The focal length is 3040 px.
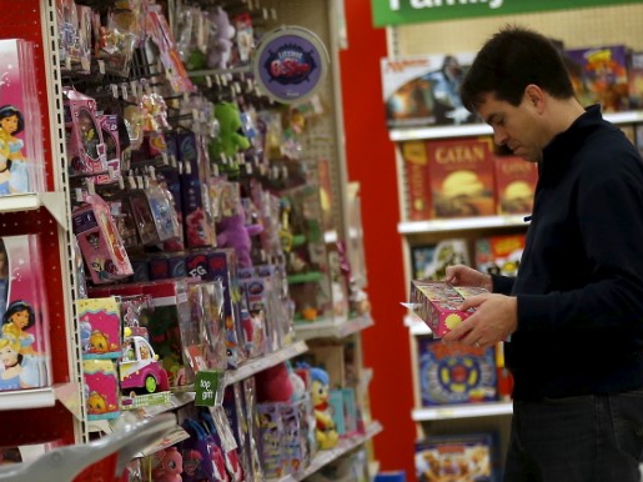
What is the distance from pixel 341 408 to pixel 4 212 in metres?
4.66

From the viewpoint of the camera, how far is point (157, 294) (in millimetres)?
8101

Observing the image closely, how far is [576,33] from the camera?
1510cm

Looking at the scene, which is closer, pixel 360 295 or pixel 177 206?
pixel 177 206

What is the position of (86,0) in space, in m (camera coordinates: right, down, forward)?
(-0.64, -0.66, 8.35)

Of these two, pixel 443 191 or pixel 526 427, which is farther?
pixel 443 191

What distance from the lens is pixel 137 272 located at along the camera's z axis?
8787mm

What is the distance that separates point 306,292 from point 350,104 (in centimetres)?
420

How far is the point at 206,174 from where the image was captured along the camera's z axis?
9255 millimetres

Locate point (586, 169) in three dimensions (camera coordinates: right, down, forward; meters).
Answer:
(0.57, -0.15, 6.55)

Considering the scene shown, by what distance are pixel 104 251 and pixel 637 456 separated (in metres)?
1.47

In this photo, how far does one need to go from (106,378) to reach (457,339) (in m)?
0.82

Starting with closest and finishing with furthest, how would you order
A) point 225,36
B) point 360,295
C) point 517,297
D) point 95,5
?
point 517,297
point 95,5
point 225,36
point 360,295

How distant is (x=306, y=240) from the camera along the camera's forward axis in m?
11.6

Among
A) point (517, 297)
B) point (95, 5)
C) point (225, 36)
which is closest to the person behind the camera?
point (517, 297)

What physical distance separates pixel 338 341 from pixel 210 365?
11.6 feet

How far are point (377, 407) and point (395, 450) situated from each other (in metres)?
0.24

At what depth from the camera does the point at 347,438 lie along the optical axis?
11522mm

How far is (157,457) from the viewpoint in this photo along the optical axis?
8089 mm

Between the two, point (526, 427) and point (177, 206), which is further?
point (177, 206)

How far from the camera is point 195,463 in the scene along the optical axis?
8.41 metres

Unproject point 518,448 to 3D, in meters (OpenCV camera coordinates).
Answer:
(0.45, 0.47, 6.96)

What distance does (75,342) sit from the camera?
675cm
